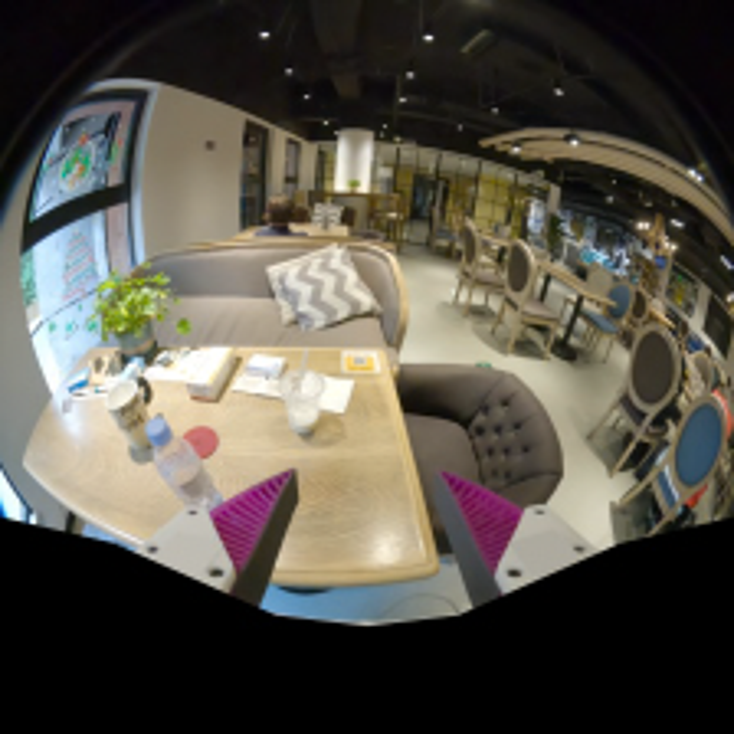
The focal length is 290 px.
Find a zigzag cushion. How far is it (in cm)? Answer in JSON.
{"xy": [322, 289], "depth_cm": 136.1}
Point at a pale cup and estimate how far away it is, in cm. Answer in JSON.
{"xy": [306, 401], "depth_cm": 50.4}
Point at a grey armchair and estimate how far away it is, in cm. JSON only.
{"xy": [486, 421], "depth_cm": 88.6}
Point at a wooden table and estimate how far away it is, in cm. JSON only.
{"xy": [329, 476], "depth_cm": 48.5}
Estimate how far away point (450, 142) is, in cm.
431.6
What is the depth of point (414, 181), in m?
5.29
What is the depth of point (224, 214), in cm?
271.9
